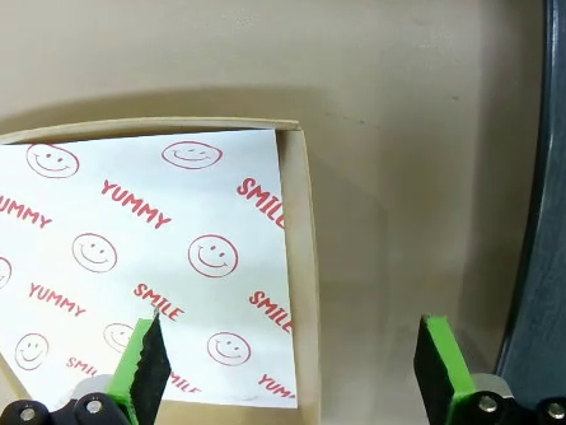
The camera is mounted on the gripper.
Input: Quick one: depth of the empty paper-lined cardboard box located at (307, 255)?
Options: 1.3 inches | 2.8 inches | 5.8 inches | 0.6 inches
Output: 5.8 inches
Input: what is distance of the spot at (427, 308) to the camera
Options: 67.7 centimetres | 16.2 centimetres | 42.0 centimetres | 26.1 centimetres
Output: 16.2 centimetres
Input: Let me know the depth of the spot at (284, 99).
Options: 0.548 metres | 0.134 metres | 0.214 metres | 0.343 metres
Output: 0.134 metres
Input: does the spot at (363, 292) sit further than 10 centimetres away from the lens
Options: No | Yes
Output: Yes
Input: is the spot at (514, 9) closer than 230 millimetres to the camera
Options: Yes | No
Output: Yes
